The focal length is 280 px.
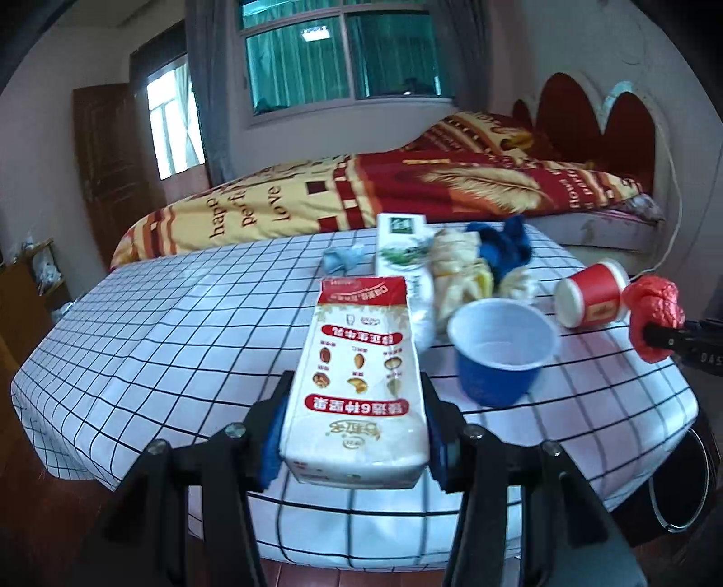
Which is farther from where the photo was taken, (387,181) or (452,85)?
(452,85)

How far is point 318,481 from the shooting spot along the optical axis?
0.275 feet

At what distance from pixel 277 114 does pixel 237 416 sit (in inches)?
86.03

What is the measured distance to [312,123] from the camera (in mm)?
1672

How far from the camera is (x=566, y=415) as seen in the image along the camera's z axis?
0.509 feet

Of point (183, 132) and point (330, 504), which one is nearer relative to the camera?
point (330, 504)

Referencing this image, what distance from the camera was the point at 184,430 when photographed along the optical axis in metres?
0.19

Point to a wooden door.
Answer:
(109, 149)

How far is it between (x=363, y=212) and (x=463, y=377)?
1.522 feet

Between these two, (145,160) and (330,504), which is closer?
(330,504)

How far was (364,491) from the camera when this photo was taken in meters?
0.15

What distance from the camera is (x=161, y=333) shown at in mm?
321

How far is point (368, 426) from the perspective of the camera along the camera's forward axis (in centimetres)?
8.4

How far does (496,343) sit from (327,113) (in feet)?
6.69

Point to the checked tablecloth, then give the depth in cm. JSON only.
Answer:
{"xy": [172, 343], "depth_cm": 30.0}

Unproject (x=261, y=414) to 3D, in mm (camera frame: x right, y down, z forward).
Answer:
(-31, 36, 85)

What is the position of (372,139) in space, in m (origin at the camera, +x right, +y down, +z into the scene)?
(0.131, -1.195, 1.697)

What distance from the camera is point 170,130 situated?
2020mm

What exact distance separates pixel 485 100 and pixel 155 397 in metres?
2.31
